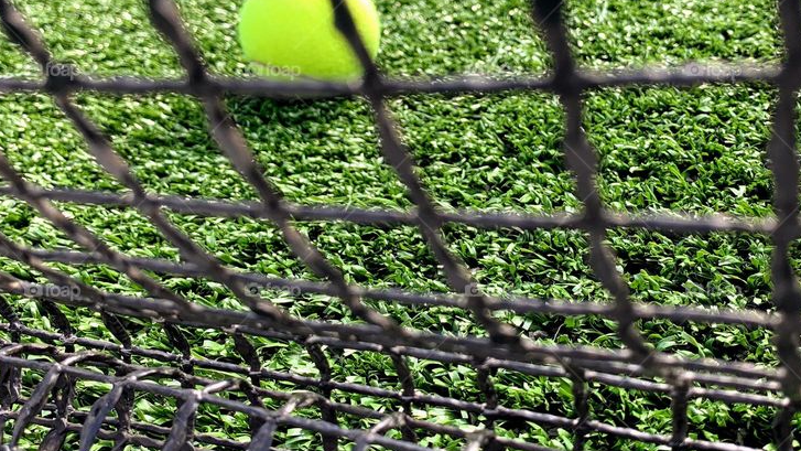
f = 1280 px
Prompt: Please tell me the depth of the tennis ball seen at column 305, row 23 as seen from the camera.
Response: 23.9 in

